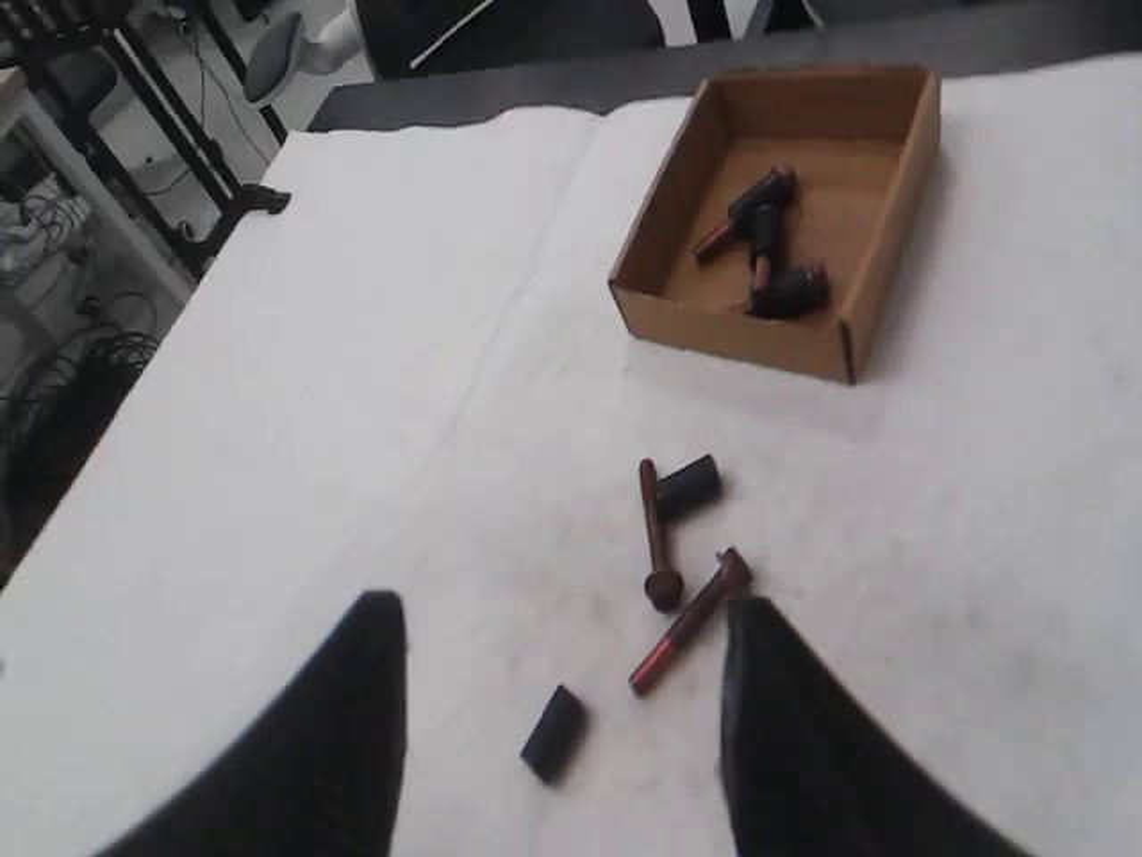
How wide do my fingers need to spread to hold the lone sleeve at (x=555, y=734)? 19mm
